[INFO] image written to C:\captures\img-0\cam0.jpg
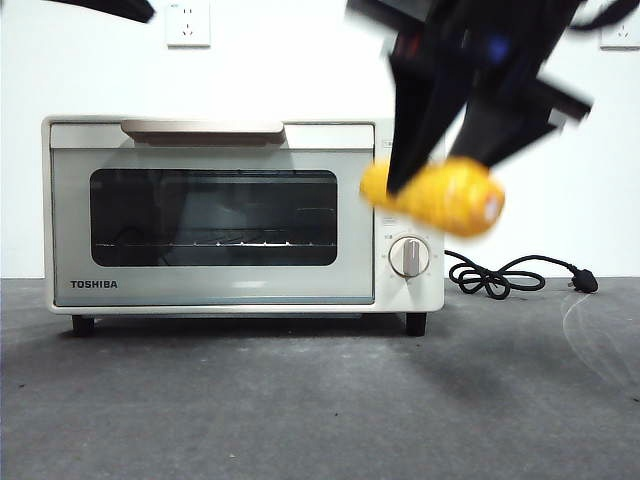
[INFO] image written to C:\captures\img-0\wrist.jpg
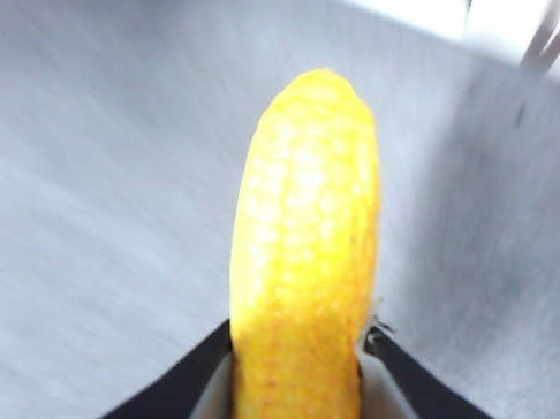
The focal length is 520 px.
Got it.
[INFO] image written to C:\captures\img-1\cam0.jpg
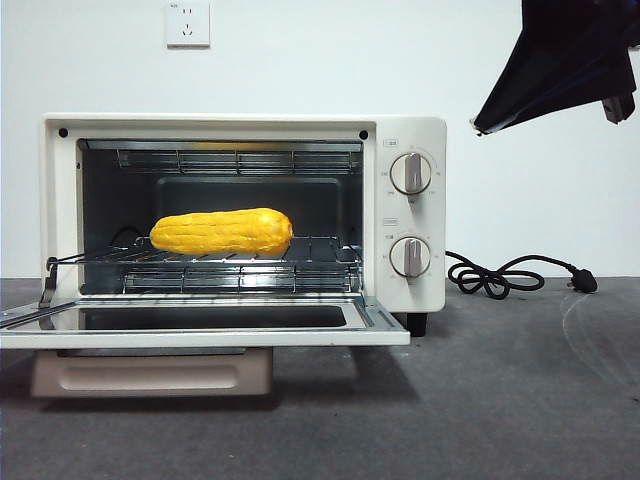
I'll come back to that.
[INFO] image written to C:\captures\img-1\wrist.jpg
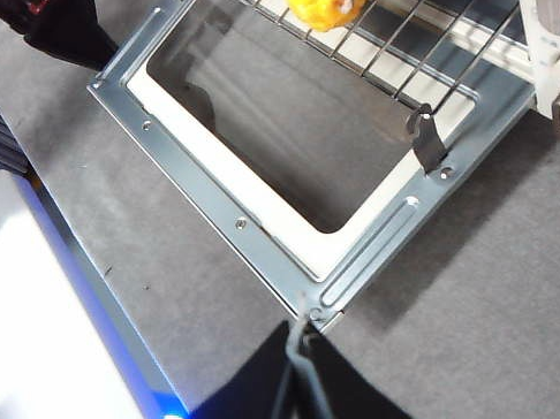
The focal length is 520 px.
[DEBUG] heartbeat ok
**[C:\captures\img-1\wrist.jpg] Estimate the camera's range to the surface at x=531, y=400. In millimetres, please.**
It's 245 millimeters away.

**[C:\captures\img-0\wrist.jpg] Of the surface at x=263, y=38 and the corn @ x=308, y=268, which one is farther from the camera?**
the surface at x=263, y=38

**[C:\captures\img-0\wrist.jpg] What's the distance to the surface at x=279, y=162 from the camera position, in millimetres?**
Somewhere near 108 millimeters.

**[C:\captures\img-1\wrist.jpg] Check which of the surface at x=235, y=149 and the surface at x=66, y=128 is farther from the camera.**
I'd go with the surface at x=66, y=128.

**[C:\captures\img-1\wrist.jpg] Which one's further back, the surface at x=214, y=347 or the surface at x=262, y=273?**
The more distant is the surface at x=214, y=347.

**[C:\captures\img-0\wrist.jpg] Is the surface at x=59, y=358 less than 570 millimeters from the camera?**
Yep

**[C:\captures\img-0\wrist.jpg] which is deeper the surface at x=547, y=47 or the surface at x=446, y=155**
The surface at x=446, y=155 is further.

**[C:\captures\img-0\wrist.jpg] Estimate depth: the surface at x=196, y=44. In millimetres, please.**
Roughly 289 millimeters from the viewpoint.

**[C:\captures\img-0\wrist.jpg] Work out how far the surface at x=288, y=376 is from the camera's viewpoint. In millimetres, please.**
Around 102 millimeters.

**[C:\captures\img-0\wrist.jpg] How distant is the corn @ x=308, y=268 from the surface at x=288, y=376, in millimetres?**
Just about 22 millimeters.

